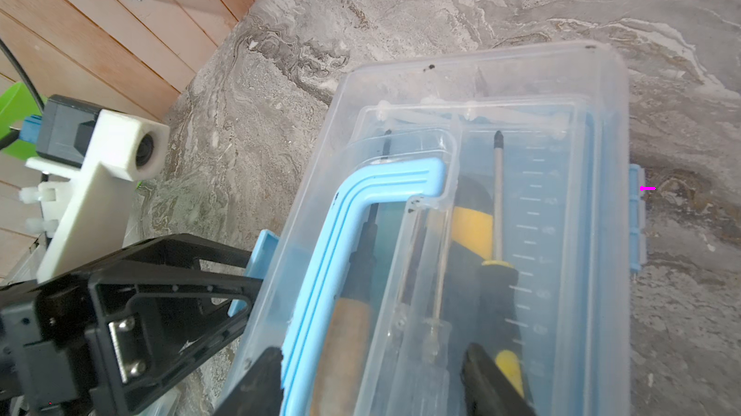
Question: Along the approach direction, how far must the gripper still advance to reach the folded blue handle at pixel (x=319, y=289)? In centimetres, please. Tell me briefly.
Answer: 4.0cm along the approach axis.

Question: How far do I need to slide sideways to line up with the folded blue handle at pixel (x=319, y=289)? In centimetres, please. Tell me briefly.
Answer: Looks like 2.1cm left.

